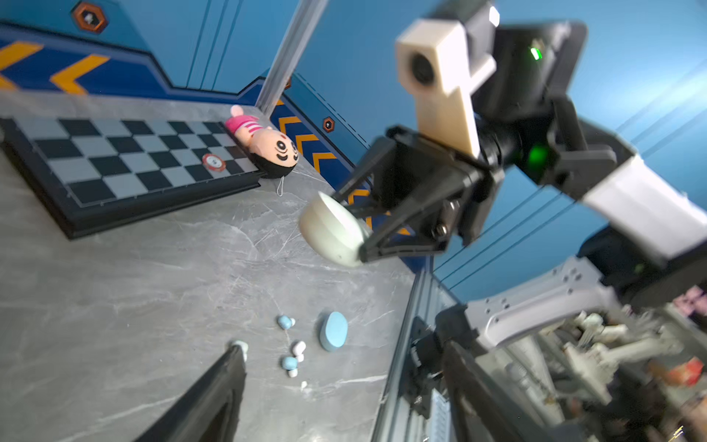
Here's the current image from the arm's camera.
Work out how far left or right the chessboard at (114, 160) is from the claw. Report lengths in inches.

Approximately 12.4in to the left.

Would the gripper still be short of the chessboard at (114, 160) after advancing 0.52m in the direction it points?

No.

